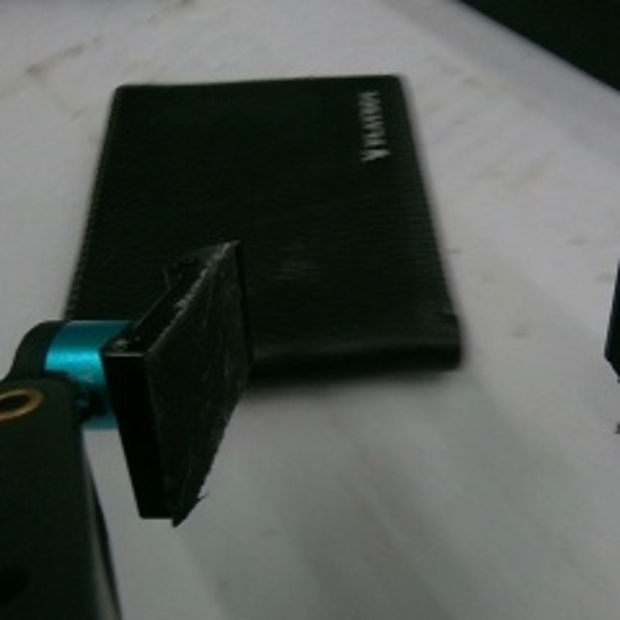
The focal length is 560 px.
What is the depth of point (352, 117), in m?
0.180
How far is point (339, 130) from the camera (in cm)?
17.7
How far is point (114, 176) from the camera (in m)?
0.169
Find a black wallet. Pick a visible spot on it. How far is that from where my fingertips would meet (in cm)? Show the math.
Where the fingertips would meet: at (428, 342), depth ≈ 11.2 cm
Black wallet: at (264, 164), depth ≈ 16.8 cm
Ahead = object depth − fingertip depth = 16.8 − 11.2 = 5.6 cm
Right of the fingertips ≈ -4.5 cm
Down from the fingertips ≈ -5.0 cm
Distance = √(ahead² + right² + down²) = √(5.6² + (-4.5)² + (-5.0)²) = 8.8 cm
